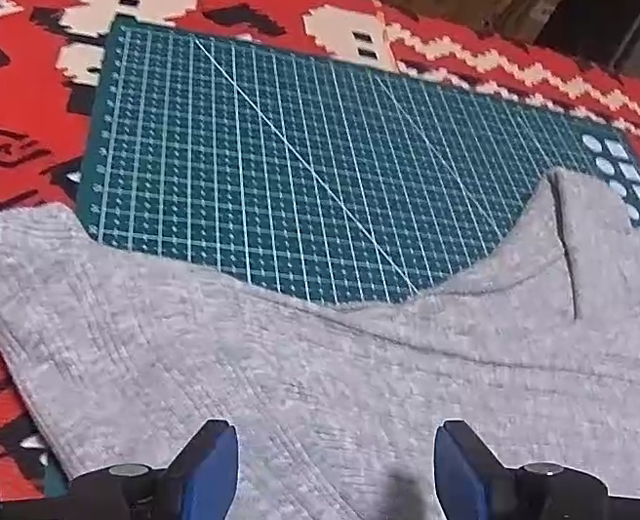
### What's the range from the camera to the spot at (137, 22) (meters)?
around 0.335 meters

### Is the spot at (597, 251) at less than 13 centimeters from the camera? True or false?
false

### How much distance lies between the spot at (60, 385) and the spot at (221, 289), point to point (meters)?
around 0.056 meters

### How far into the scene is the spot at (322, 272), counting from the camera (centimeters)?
around 26.2 centimeters

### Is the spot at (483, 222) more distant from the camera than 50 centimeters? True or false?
false

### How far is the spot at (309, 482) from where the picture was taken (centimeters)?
around 17.7 centimeters

